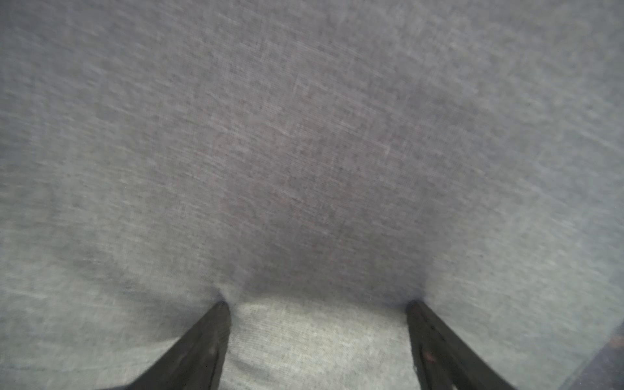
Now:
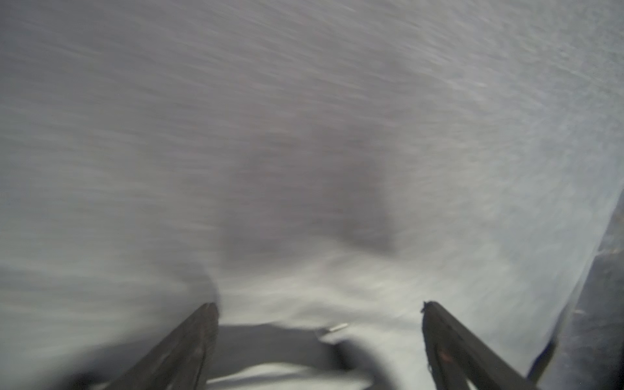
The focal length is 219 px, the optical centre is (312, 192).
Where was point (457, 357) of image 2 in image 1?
on the gripper
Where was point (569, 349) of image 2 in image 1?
out of view
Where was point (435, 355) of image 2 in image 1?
on the gripper
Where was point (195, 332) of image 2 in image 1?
on the gripper
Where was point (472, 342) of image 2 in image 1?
on the gripper
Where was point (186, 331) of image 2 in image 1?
on the gripper
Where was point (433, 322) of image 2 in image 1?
on the gripper
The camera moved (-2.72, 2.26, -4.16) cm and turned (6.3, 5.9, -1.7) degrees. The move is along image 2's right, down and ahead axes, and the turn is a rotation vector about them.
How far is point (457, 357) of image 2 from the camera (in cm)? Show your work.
In image 1: it moves with the camera, so can't triangulate
Depth by eye ≈ 7.3 cm
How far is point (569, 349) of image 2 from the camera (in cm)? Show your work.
In image 1: out of view, so can't triangulate
Depth by eye ≈ 19.7 cm
